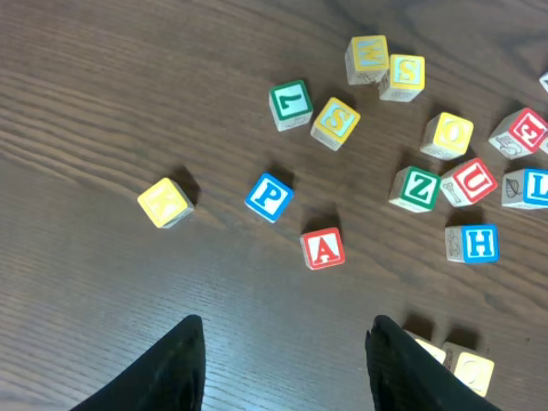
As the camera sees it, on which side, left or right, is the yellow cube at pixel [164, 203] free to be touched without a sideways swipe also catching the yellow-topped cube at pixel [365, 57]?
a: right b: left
b

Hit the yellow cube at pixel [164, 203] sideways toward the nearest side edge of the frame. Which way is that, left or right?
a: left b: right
a

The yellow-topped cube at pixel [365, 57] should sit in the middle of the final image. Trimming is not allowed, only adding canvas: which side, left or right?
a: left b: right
b

